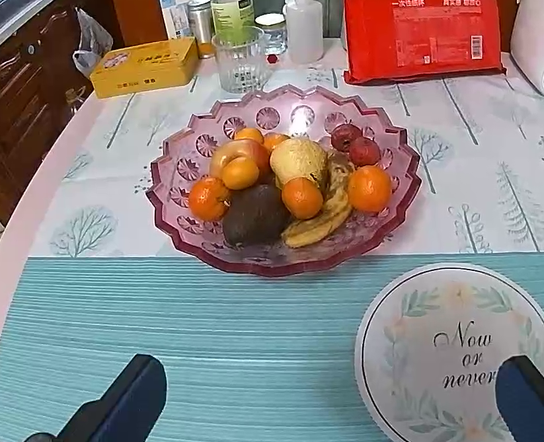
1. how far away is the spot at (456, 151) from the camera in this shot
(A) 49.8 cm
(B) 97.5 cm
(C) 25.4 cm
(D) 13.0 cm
A
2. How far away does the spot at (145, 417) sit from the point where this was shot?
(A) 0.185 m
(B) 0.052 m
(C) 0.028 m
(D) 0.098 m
D
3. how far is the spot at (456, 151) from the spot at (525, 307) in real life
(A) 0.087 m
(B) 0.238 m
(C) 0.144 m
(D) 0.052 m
B
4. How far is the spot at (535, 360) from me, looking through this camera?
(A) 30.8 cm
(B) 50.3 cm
A
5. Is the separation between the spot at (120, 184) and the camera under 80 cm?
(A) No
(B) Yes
B
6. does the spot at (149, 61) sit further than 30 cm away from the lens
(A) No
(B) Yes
B
